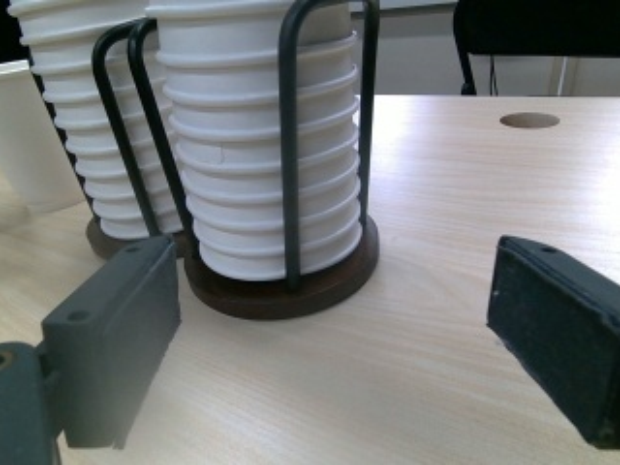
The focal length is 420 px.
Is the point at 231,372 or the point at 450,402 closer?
the point at 450,402

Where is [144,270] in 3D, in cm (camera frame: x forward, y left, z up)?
(8.3, 3.3, -0.8)

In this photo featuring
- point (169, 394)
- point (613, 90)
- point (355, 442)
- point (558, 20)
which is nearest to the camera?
point (355, 442)

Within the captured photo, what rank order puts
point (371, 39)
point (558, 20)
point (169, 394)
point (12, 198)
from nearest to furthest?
1. point (169, 394)
2. point (371, 39)
3. point (12, 198)
4. point (558, 20)

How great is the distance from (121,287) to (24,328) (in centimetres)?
18.4

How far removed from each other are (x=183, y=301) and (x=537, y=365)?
17.3cm

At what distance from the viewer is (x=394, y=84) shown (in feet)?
5.337

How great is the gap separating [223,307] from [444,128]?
0.294 meters

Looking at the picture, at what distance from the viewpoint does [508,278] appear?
95mm

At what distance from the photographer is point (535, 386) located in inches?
6.04

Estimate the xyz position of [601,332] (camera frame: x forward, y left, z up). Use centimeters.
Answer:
(7.0, -4.8, -1.6)

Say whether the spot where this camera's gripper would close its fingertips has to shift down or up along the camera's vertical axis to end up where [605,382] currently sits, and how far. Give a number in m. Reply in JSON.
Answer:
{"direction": "down", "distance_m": 0.018}

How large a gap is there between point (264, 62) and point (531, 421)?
0.506ft

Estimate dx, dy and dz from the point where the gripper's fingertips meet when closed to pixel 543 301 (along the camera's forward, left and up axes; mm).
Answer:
(-28, -41, -7)

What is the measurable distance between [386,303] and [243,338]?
0.225 feet

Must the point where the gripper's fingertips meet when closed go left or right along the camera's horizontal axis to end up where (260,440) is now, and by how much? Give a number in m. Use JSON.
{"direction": "left", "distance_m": 0.023}

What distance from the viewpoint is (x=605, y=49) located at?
0.790m

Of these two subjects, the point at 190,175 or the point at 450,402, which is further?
the point at 190,175

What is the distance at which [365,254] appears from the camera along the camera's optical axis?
0.707ft

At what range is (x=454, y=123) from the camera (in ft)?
1.355

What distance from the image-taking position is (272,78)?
155mm

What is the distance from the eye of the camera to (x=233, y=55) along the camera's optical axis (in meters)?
0.150

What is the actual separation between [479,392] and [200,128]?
146 mm

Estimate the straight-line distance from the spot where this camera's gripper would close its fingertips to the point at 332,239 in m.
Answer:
0.085

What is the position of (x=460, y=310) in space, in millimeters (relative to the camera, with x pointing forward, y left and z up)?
(191, -67, -35)

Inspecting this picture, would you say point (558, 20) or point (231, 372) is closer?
point (231, 372)

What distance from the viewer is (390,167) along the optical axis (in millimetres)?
336
